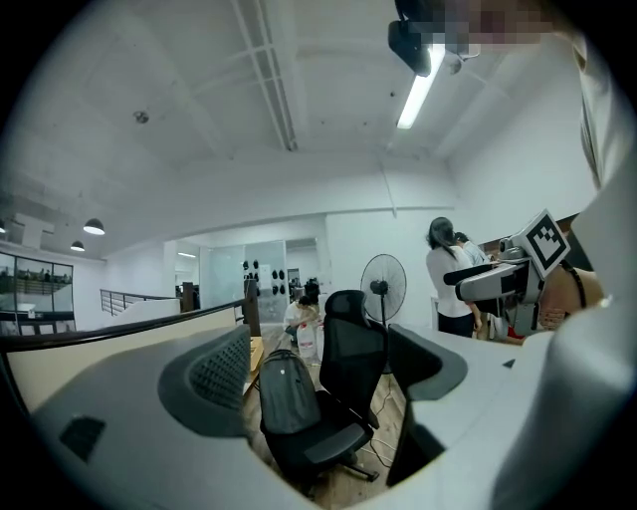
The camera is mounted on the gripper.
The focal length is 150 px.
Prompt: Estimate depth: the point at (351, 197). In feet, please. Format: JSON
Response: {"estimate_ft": 7.1}

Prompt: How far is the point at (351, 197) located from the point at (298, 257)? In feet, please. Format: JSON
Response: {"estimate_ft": 17.5}

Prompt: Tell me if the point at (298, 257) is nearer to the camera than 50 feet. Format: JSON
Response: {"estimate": true}

